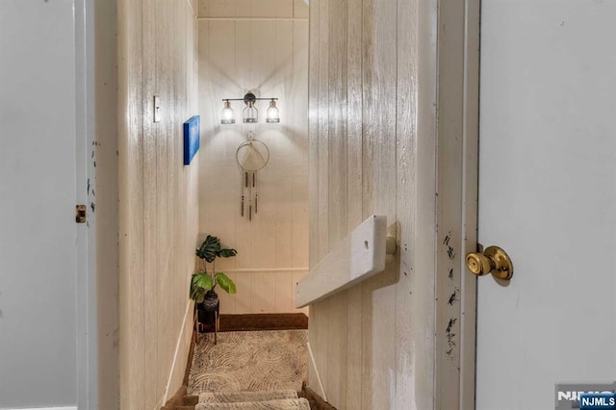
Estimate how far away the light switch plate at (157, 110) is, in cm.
185.6
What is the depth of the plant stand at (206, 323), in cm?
384.6
